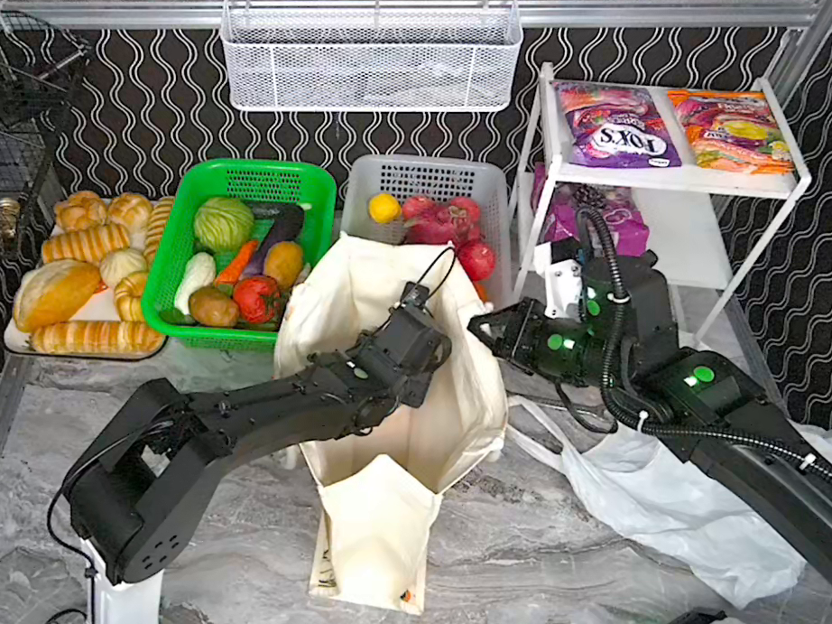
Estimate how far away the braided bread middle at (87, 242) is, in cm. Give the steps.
Edge pixels: (44, 250), (130, 235)
Physical size ≈ 14.1 cm
Apparent size = √((130 - 44)² + (250 - 235)²) = 87 px
Focal length ≈ 670 px
Distance from the camera = focal length × physical size / apparent size = 670 × 14.1 / 87 = 108.6 cm
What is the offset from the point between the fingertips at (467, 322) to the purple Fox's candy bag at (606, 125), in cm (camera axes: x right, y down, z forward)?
17.5, -23.3, 4.8
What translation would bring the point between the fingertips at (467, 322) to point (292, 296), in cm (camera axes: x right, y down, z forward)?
-19.8, -2.9, 0.7
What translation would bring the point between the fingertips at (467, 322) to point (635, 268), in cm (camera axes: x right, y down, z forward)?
11.2, -5.6, -18.0
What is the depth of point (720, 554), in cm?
79.1
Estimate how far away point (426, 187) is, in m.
1.193
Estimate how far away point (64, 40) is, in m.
1.002
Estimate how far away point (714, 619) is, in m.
0.668
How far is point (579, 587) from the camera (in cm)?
83.5
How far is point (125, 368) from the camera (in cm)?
102.7
